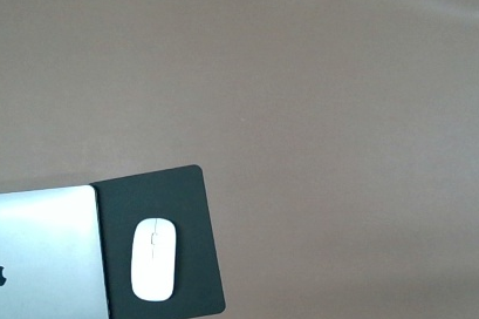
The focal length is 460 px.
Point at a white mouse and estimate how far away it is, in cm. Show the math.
Pixel: (152, 258)
Opposite edges: (151, 301), (155, 219)
Size in the image = sqrt((155 - 151)^2 + (301 - 219)^2) = 82 px
Real size ≈ 11.2 cm
Distance from the camera = focal length * real size / size in the image = 460 * 11.2 / 82 = 62.8 cm
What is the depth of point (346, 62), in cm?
62.5
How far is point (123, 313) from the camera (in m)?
0.63
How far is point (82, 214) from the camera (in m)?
0.62
